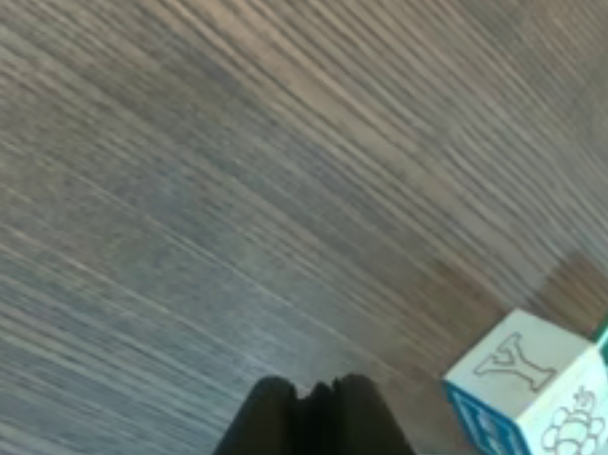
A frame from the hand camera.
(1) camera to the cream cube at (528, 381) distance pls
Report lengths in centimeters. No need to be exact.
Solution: 22 centimeters.
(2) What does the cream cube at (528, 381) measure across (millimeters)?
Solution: 39 millimeters.
